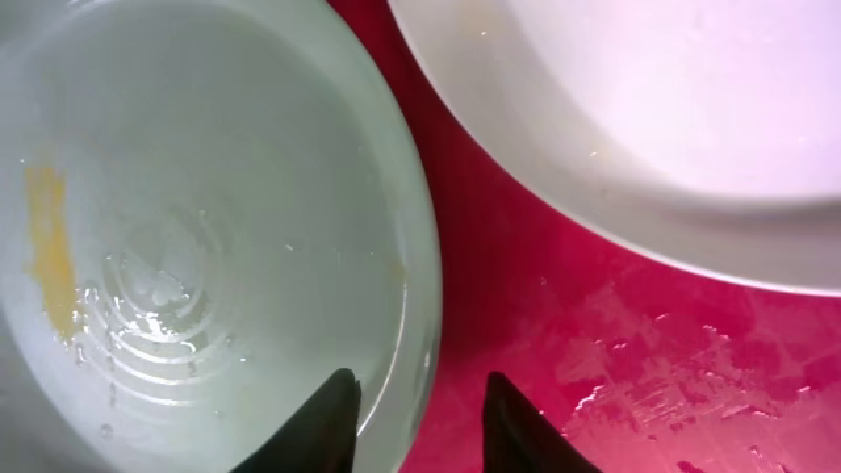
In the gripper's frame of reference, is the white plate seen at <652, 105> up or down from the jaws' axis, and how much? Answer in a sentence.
The up/down offset of the white plate seen at <652, 105> from the tool axis, in the gripper frame, is 2.3 in up.
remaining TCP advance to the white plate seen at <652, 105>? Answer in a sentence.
The forward distance from the fingertips along the tool axis to the white plate seen at <652, 105> is 1.3 in.
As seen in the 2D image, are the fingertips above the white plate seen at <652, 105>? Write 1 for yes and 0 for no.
0.
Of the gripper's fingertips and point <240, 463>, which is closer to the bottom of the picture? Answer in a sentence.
Point <240, 463> is closer to the bottom edge than the gripper's fingertips.
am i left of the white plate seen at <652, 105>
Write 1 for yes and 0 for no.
1
